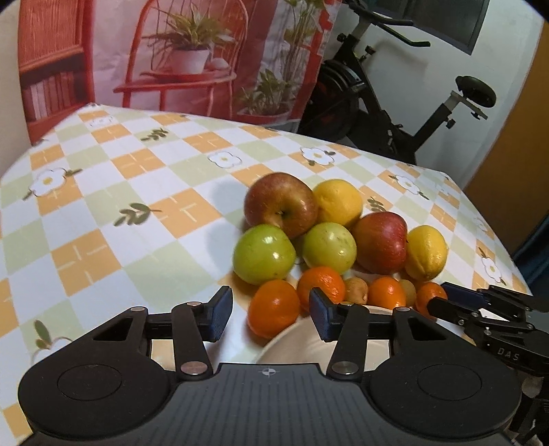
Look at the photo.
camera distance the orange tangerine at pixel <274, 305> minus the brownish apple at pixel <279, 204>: -0.049 metres
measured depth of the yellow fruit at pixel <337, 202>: 0.237 metres
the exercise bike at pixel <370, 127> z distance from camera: 1.146 metres
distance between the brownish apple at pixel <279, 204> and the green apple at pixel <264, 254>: 0.048 metres
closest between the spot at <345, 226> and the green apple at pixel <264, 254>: the green apple at pixel <264, 254>
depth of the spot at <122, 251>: 0.195 metres
